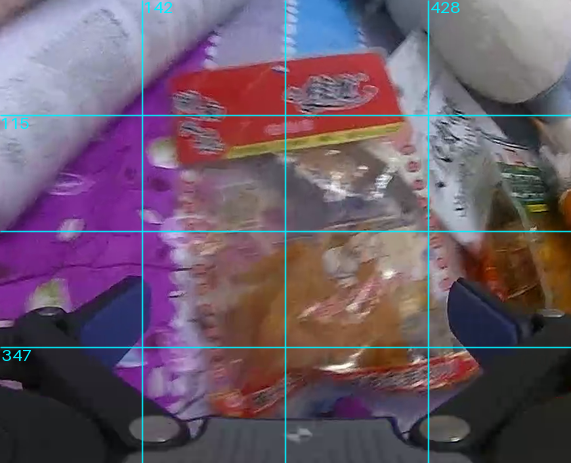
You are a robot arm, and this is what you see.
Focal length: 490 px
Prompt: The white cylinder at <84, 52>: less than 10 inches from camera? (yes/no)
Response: yes

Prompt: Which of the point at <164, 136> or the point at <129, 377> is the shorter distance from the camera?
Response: the point at <129, 377>

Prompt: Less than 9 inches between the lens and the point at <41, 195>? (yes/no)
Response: yes

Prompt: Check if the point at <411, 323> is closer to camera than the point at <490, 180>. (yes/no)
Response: yes

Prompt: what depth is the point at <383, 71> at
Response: about 8.8 inches

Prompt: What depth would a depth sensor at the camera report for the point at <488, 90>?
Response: about 11.5 inches

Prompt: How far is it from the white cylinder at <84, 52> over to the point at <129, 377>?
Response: about 4.5 inches

